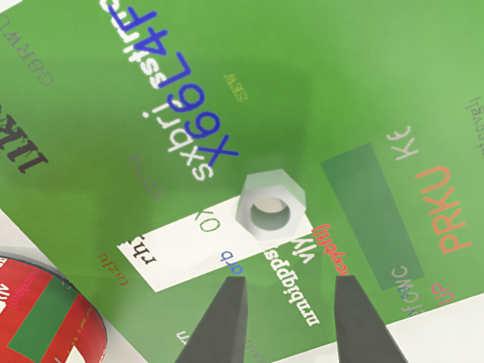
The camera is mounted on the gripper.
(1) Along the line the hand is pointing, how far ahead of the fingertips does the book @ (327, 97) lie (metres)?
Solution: Looks like 0.020m.
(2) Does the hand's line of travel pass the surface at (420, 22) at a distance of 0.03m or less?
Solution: No
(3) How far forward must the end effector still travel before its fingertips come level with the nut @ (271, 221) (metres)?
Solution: It's 0.016m.
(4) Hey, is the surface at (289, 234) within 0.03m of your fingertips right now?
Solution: Yes
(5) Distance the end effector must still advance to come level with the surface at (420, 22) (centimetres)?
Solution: Approx. 2.0cm.
